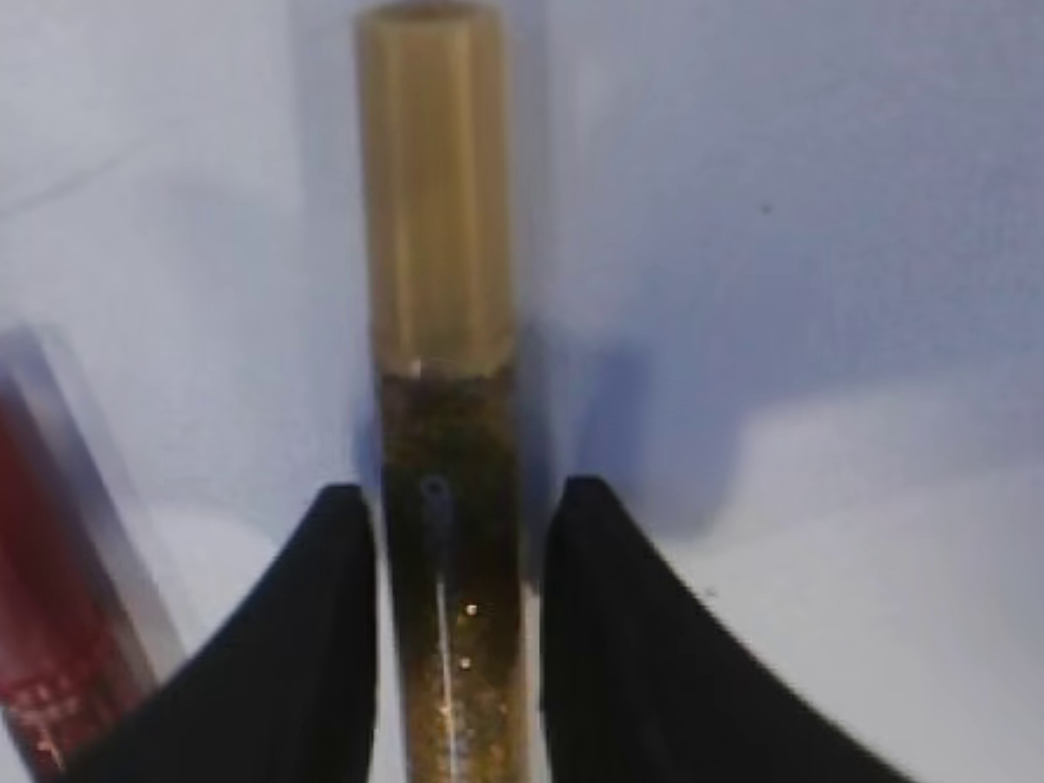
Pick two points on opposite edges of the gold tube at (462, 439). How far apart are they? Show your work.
Physical size ≈ 1.2 cm
Edge pixels: (384, 443), (515, 437)
Size in the image = √((515 - 384)² + (443 - 437)²) = 131 px
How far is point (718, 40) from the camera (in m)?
0.10
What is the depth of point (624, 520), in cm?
10.6
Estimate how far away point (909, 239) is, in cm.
10.7
